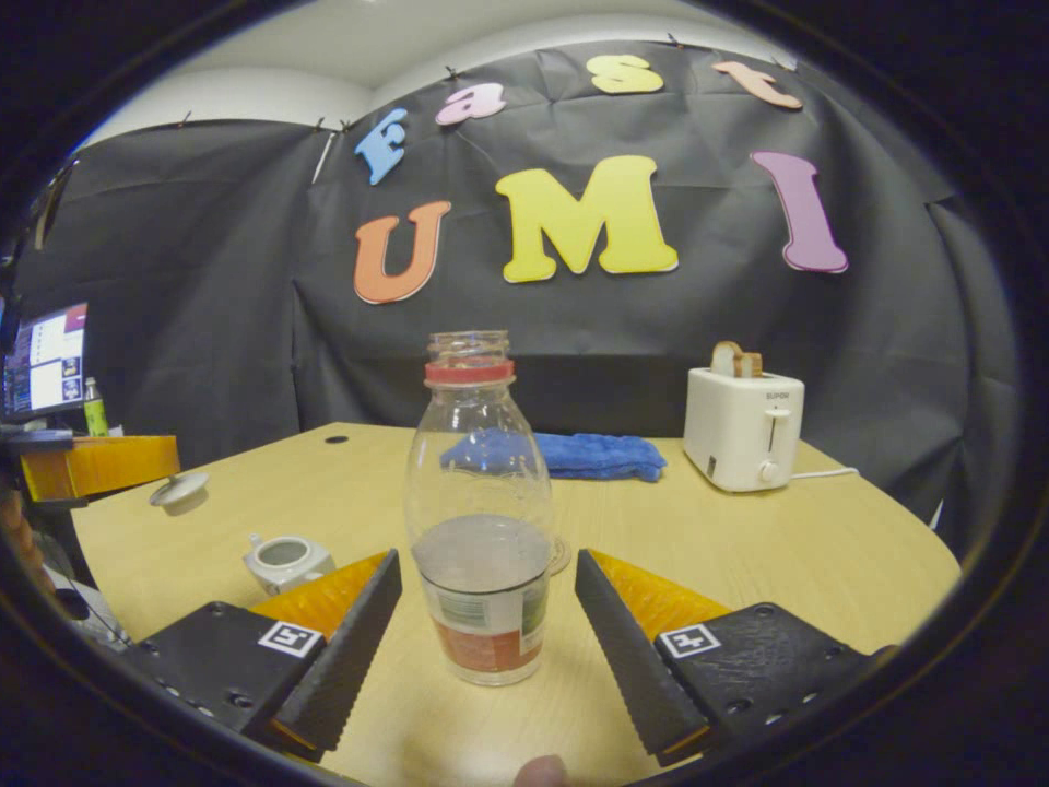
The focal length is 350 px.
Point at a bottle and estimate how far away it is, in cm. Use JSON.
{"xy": [479, 512], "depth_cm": 11.8}
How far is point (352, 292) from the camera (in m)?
0.985
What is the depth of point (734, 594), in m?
0.190
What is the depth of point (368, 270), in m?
0.950
